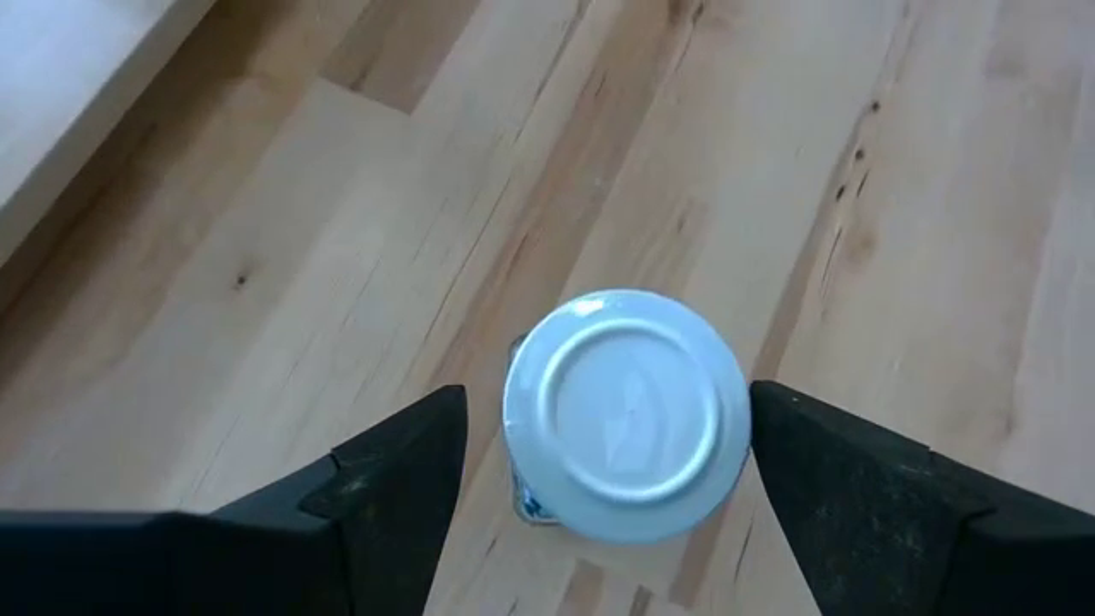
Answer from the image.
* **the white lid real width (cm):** 4.4
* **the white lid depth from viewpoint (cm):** 9.8
